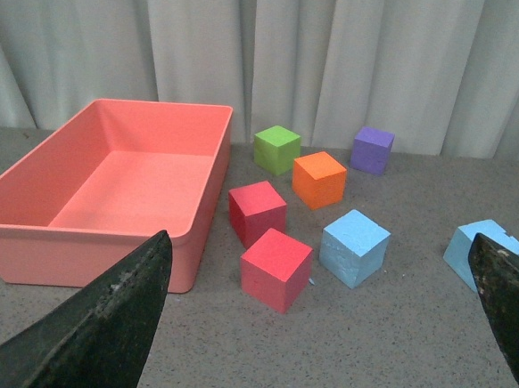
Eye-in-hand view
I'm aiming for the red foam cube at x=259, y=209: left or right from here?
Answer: left
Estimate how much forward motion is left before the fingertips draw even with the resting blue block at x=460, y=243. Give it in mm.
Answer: about 268mm
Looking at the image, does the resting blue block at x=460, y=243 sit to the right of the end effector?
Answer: yes
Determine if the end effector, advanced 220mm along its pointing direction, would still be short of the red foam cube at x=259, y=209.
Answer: yes
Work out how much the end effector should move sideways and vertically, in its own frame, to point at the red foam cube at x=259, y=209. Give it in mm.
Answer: left by 43mm and down by 194mm
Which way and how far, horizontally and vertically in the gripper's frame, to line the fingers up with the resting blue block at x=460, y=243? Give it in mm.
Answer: right by 213mm and down by 227mm
